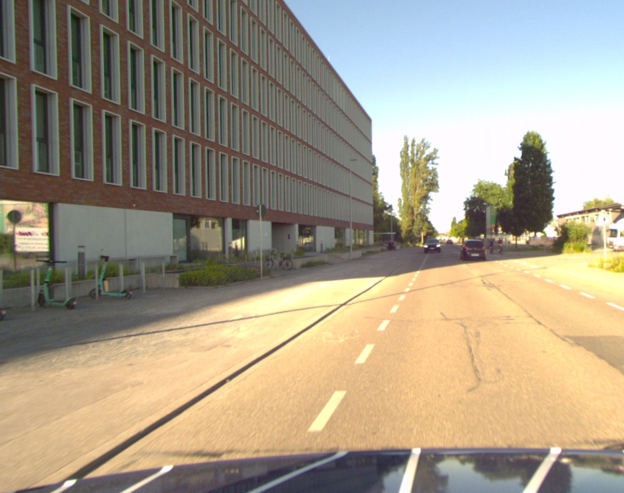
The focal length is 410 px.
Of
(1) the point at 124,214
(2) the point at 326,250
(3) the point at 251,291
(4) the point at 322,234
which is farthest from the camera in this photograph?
(4) the point at 322,234

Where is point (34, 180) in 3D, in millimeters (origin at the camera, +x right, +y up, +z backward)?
(-8770, 2206, -16570)

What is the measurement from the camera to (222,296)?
14.1 metres

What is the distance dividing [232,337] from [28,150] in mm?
11976

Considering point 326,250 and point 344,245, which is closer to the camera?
point 326,250

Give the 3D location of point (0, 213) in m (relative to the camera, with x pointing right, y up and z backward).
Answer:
(-10.76, 1.23, -18.39)

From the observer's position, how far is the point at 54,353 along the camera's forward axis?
7.87m

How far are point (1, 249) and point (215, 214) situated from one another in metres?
9.84

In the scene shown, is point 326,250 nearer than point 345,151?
Yes

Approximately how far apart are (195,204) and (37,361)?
57.7 ft

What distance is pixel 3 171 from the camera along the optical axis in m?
15.6

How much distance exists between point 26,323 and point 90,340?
3.00 meters

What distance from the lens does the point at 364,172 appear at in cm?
6129

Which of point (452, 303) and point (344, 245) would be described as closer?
point (452, 303)

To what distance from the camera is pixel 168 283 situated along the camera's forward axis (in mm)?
16012

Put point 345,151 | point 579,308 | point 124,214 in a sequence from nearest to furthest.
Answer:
point 579,308 < point 124,214 < point 345,151

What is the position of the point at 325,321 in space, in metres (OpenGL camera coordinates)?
(0.42, -1.70, -9.62)

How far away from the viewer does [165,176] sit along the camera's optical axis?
22237 mm

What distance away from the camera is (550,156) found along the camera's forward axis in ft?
146

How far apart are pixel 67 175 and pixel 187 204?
22.0ft

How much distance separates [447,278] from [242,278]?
942cm

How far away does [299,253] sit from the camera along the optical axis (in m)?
31.0

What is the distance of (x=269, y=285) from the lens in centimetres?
1733
